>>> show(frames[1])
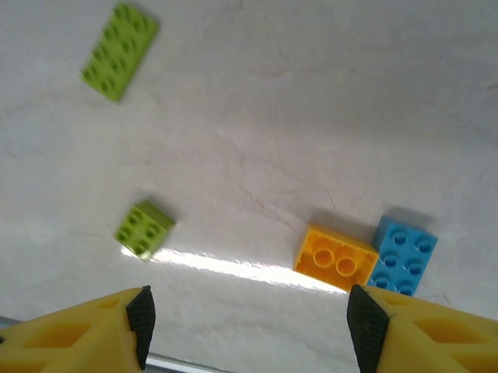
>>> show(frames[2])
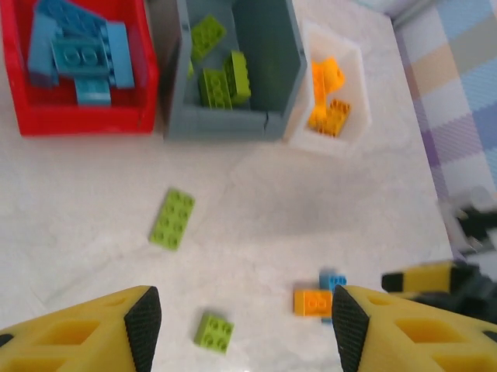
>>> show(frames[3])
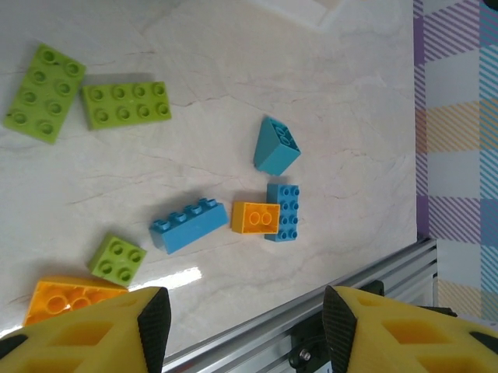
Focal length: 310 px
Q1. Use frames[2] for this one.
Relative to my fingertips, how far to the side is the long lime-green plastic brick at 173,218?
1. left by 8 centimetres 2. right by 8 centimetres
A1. 1

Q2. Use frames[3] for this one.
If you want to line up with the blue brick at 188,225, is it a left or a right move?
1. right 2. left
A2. 2

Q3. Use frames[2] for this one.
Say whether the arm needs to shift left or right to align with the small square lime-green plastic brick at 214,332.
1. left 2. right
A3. 1

